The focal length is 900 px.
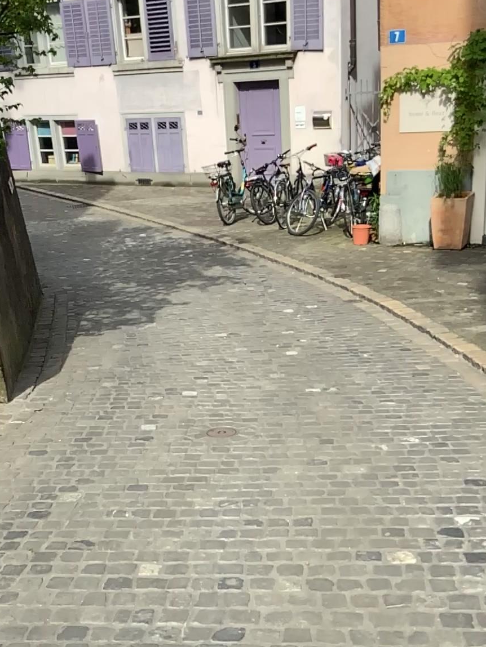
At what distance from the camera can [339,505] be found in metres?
3.69

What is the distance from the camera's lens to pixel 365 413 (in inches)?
193

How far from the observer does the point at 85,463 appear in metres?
4.30

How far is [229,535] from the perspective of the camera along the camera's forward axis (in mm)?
3458

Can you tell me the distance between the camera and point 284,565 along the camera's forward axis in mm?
3190

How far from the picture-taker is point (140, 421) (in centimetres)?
490

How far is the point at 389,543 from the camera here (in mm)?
3313

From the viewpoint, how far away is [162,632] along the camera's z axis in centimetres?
277
